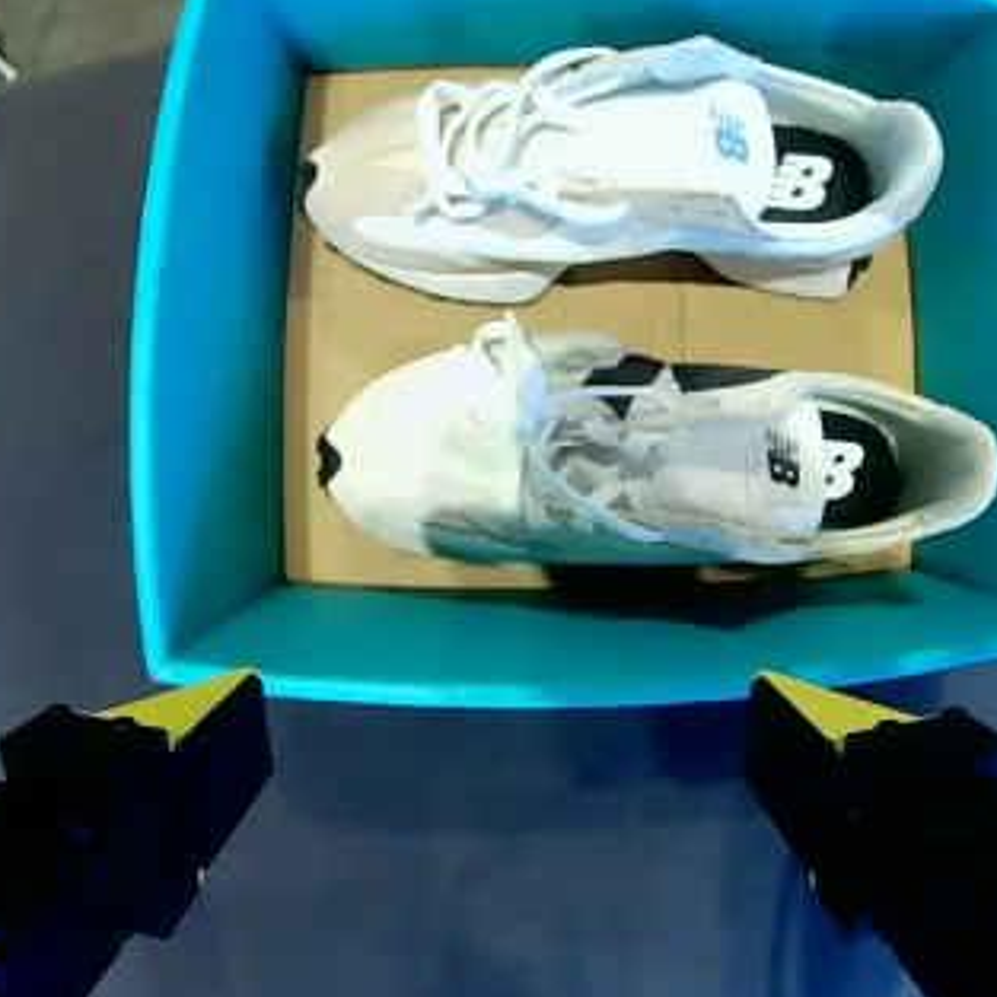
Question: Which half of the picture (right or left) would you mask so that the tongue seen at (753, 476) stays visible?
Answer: left

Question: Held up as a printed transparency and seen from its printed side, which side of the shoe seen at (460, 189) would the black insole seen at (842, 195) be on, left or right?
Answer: right

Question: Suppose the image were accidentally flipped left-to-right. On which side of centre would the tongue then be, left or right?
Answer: left

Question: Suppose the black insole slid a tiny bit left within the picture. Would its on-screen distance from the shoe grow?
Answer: no

